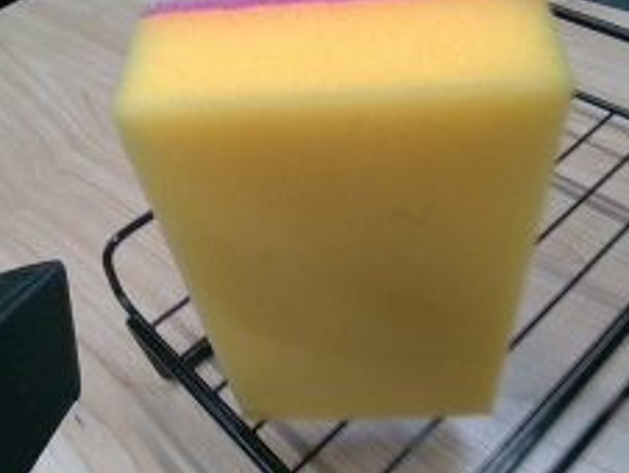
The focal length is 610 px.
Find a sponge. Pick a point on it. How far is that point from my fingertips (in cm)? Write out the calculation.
Where the fingertips would meet: at (361, 299), depth ≈ 11.2 cm
Sponge: at (352, 196), depth ≈ 10.3 cm
Forward = object depth - fingertip depth = 10.3 - 11.2 = -0.9 cm
Right of the fingertips ≈ -0.2 cm
Down from the fingertips ≈ -1.8 cm
Distance = sqrt(forward^2 + right^2 + down^2) = sqrt((-0.9)^2 + (-0.2)^2 + (-1.8)^2) = 2.0 cm
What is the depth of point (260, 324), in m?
0.134
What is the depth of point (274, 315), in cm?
13.1
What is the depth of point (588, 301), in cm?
22.5
